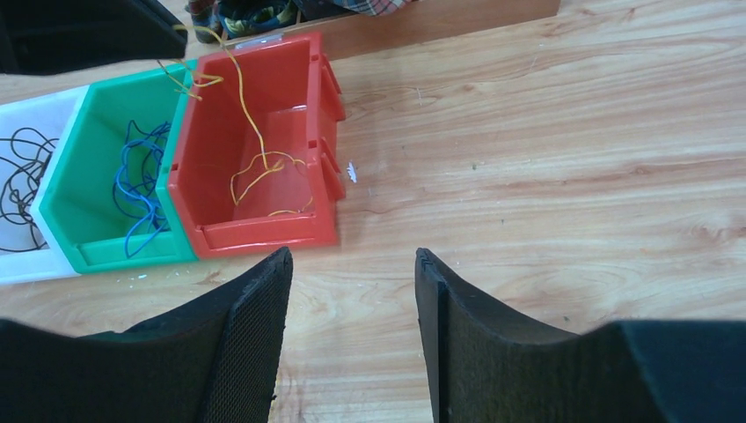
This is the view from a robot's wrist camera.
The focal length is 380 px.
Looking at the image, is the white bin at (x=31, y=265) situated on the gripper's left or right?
left
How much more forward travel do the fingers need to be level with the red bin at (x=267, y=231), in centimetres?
9.6
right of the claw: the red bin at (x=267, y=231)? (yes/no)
no
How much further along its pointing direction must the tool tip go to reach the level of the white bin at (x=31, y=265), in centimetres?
9.7
